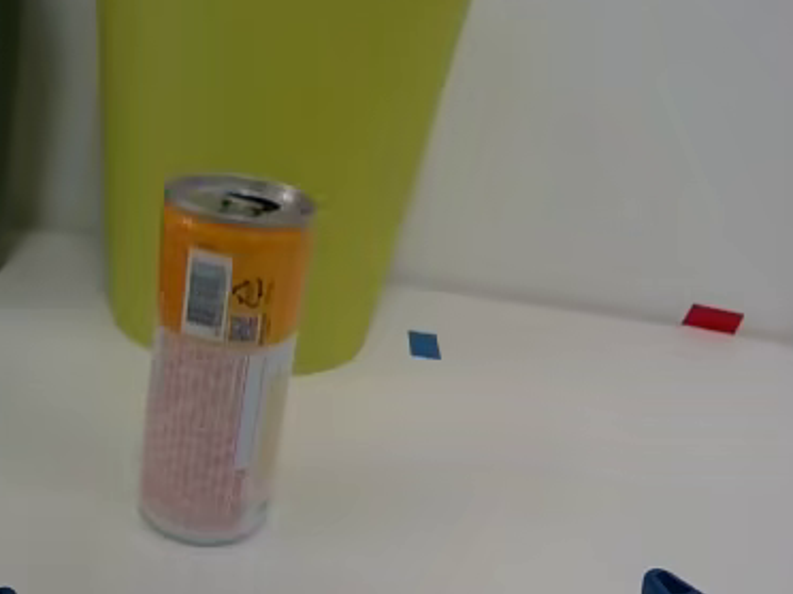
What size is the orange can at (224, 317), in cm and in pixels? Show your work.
Real size ≈ 13.8 cm
Edge pixels: (198, 541), (242, 177)
Apparent size = √((242 - 198)² + (541 - 177)²) = 367 px
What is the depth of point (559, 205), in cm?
59.2
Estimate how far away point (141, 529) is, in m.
0.33
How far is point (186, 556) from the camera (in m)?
0.32
